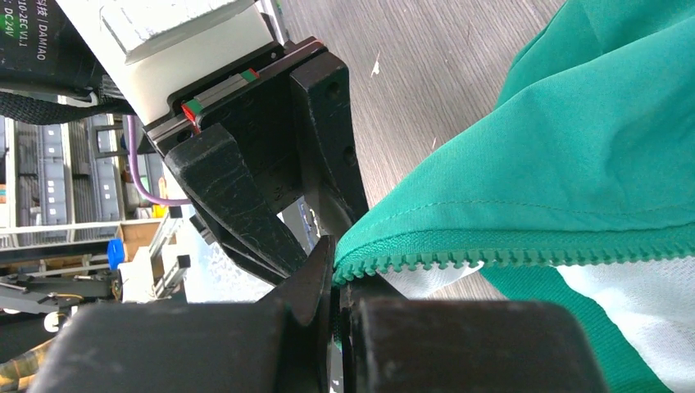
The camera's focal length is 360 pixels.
For point (229, 165) and point (127, 210), whose distance to the camera is larger?

point (127, 210)

For point (295, 214) and point (549, 211), whose distance to the camera is larger?

point (295, 214)

For point (615, 38) and point (557, 171), whose distance to the camera is larger?

point (615, 38)

Estimate the real-world distance between point (615, 38) and point (482, 46).

9.5 cm

